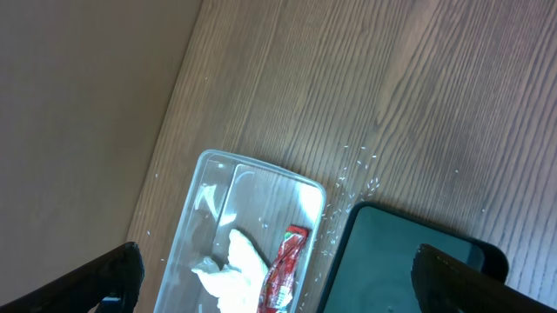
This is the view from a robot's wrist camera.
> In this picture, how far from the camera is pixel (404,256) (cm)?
38.8 cm
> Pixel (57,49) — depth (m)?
0.342 m
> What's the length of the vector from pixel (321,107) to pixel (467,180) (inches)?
8.9 in
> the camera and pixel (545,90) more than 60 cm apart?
No
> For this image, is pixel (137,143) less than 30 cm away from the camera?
No
